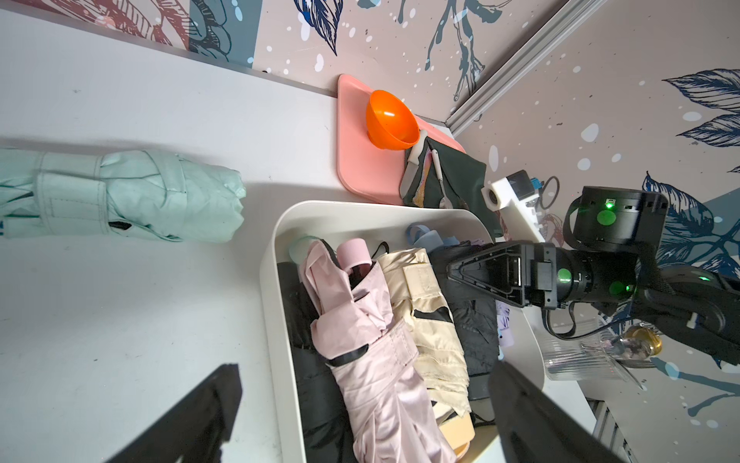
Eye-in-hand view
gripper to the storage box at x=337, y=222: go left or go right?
Confirmed: left.
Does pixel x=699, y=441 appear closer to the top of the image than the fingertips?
No.
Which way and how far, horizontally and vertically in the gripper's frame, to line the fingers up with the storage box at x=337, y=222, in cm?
It's 3.3 cm left and 5.1 cm down in the gripper's frame.
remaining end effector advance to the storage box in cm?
Roughly 22.1 cm.
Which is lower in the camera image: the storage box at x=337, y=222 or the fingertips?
In the camera image, the fingertips appear lower than the storage box at x=337, y=222.
